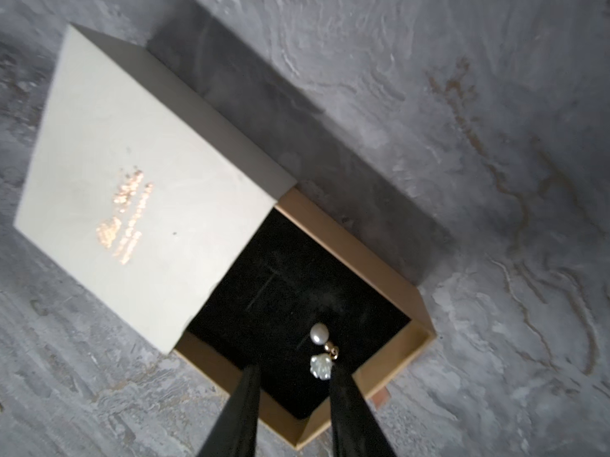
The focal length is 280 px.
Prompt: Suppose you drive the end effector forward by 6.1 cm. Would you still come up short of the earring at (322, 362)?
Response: no

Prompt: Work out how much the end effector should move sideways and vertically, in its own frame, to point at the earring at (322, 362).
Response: 0.4 in to the right, then 0.9 in down

